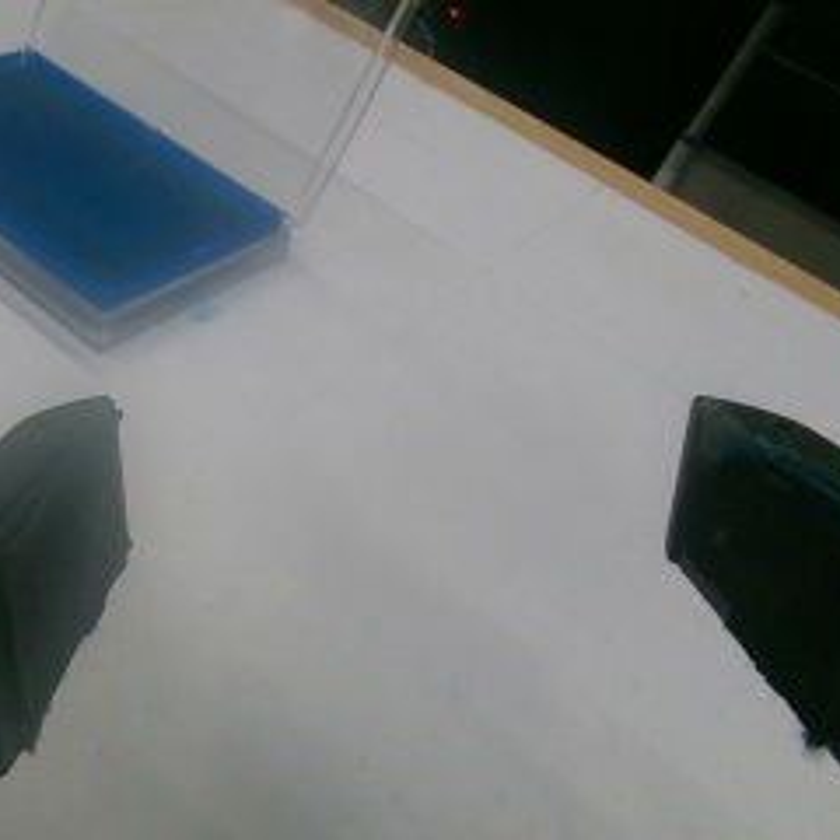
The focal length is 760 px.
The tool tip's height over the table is 7.2 cm.
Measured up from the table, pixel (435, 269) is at 0.0 cm.
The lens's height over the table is 15.0 cm.
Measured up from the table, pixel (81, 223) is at 1.5 cm.
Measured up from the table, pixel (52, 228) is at 1.5 cm.
